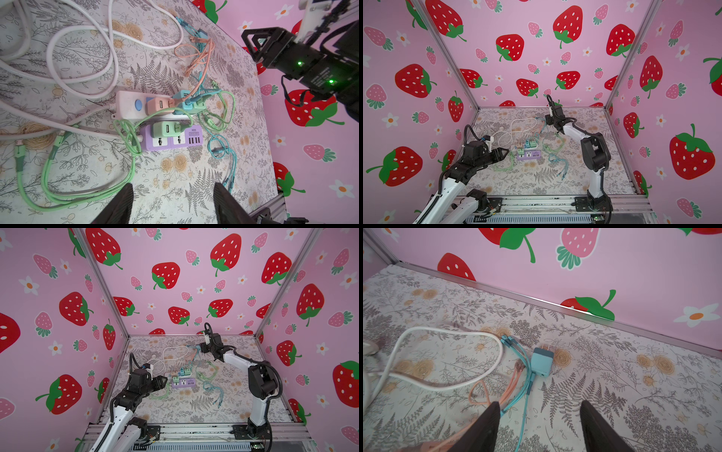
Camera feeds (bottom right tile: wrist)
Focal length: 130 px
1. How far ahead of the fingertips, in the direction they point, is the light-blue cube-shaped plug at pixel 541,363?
13.0 cm
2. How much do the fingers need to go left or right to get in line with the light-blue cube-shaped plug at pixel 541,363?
0.4 cm to the right
